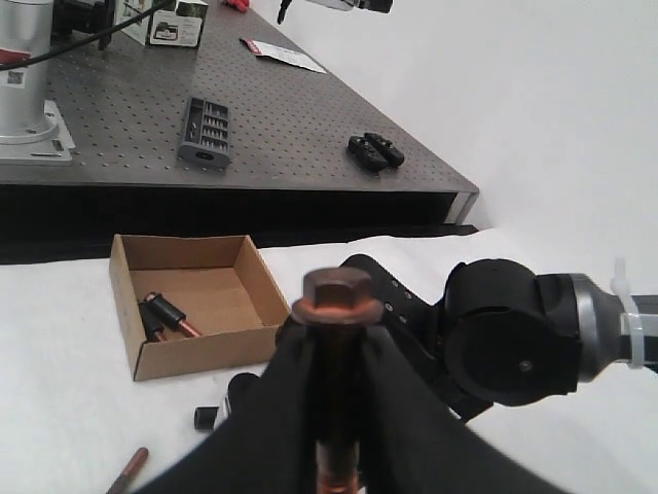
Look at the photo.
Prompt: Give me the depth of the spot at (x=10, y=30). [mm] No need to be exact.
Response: 524 mm.

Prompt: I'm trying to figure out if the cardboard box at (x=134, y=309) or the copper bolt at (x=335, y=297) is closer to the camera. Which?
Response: The copper bolt.

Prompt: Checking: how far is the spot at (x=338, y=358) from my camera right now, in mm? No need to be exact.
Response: 105 mm.

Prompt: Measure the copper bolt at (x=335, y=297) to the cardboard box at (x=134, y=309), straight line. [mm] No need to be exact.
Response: 385 mm.

